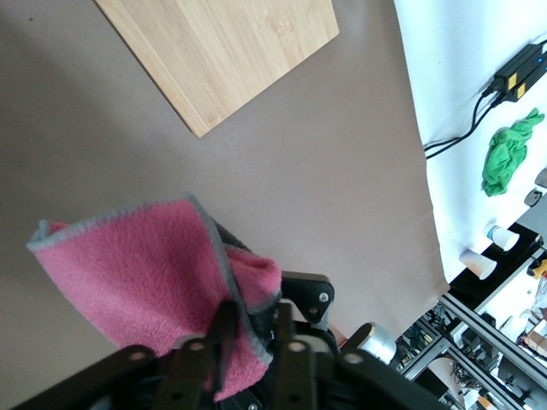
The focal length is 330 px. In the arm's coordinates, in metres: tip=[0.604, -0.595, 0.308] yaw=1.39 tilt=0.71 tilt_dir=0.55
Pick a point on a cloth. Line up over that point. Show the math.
Cloth: pixel (149, 271)
Where the gripper would land: (255, 333)
Error right in the image ~ -0.036 m
Error up in the image ~ 0.035 m
Image right, in the arm's axes = (cos(yaw), sin(yaw)) = (cos(1.39), sin(1.39)) = (0.180, 0.984)
Image up, in the arm's axes = (-sin(yaw), cos(yaw)) = (-0.984, 0.180)
Move = error right * image right + error up * image up = -0.036 * (0.180, 0.984) + 0.035 * (-0.984, 0.180) = (-0.041, -0.029) m
Goal = tip + move = (0.604, -0.595) + (-0.041, -0.029) = (0.563, -0.624) m
Length of the move = sqrt((-0.041)**2 + (-0.029)**2) = 0.050 m
Already lined up (within 0.02 m)? 0.050 >= 0.02, so no
